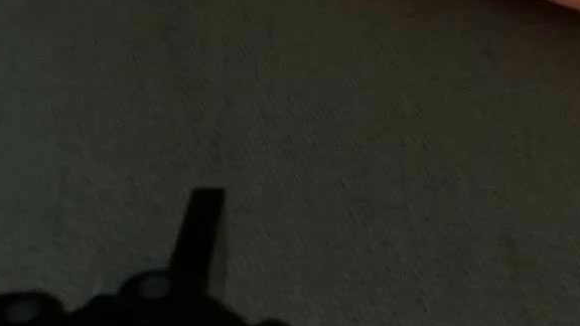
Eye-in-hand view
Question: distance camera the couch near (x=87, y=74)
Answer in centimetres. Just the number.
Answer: 33.1

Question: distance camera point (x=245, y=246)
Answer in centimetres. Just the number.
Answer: 27.8

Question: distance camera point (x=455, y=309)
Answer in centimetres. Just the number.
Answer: 26.9

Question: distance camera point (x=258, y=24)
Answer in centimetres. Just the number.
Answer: 36.3

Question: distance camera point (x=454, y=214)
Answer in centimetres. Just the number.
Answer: 29.7

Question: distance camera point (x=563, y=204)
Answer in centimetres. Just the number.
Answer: 30.7

